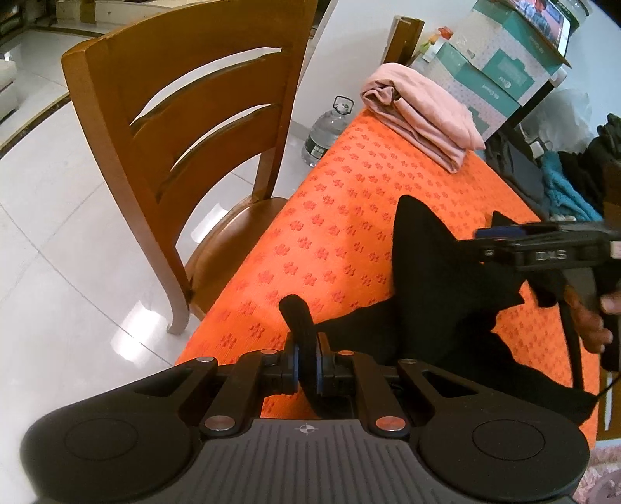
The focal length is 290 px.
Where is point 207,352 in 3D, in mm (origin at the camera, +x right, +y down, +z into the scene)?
(-68, 56, 186)

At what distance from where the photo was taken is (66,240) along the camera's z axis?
2.767 ft

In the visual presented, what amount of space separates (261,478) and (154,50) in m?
0.329

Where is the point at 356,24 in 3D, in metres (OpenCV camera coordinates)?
(0.209, -1.036, 0.879)

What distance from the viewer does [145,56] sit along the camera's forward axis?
18.7 centimetres

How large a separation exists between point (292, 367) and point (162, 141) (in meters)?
0.310

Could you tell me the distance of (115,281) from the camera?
87.2 cm

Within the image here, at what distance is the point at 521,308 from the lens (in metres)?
0.336

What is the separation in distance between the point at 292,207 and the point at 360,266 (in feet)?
0.273

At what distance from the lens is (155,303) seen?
2.946 ft

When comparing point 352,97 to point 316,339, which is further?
point 352,97

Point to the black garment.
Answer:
[438, 279]

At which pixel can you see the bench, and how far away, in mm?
(341, 216), 275 mm

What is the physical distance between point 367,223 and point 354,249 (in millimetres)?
39

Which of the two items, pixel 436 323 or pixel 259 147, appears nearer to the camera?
pixel 436 323

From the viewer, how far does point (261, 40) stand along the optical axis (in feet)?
1.107

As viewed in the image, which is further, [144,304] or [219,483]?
[144,304]

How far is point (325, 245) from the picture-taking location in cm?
25.3

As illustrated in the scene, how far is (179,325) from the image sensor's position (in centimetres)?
74.1
